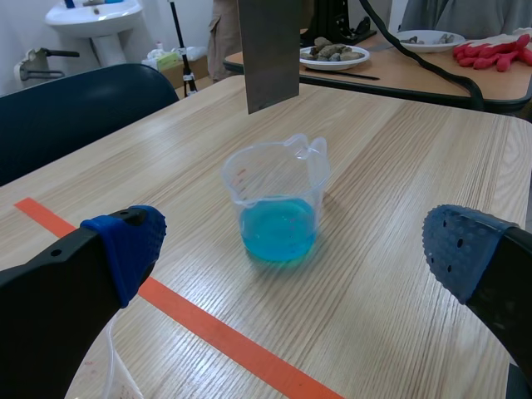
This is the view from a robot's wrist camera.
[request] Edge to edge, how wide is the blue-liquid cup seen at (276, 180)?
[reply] 7.6 centimetres.
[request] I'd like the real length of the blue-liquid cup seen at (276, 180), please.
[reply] 11.2 centimetres.
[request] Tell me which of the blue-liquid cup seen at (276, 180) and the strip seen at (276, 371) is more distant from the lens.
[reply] The blue-liquid cup.
